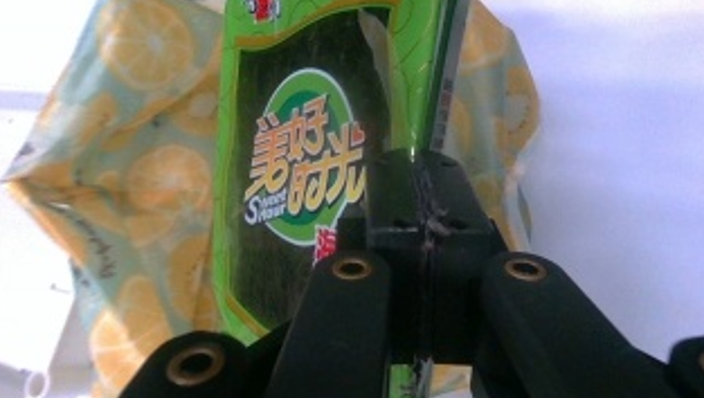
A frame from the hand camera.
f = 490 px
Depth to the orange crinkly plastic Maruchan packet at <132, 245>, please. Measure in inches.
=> I can't spot any orange crinkly plastic Maruchan packet.
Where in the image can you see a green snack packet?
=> <336, 104>
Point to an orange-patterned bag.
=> <145, 172>
